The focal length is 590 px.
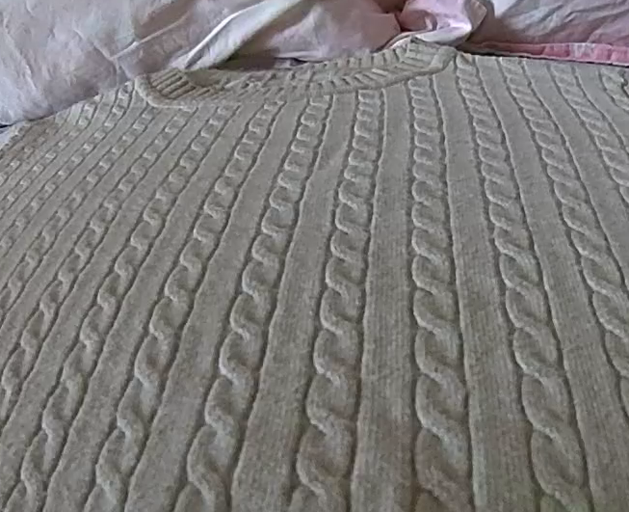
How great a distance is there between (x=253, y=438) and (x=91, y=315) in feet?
0.289

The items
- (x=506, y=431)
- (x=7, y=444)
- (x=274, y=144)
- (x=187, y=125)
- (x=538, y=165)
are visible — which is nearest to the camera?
(x=506, y=431)

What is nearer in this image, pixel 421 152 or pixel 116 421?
pixel 116 421

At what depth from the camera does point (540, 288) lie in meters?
0.173

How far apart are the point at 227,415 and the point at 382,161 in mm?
150

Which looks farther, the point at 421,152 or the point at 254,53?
the point at 254,53

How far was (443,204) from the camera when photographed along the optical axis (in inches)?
8.78

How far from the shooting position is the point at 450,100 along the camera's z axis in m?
0.322

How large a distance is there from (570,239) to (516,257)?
2.4 centimetres

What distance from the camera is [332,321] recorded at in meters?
0.171

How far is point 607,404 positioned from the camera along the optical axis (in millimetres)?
131

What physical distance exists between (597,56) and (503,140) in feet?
0.733

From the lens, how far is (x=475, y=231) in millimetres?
203

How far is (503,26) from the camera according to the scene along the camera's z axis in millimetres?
414

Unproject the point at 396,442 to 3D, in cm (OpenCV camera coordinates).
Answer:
(1.9, 4.3, 13.2)

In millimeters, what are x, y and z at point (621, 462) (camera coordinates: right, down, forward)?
(70, 45, 116)

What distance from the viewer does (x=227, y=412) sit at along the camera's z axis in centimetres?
14.7

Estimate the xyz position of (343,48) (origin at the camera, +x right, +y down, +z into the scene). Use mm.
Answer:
(15, -154, 423)

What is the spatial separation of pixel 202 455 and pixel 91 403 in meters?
0.044

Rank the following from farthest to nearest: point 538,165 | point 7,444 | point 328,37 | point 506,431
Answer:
point 328,37 → point 538,165 → point 7,444 → point 506,431

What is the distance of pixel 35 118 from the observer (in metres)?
0.458

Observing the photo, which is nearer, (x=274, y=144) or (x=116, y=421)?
(x=116, y=421)

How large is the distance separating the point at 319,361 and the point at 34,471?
3.34 inches
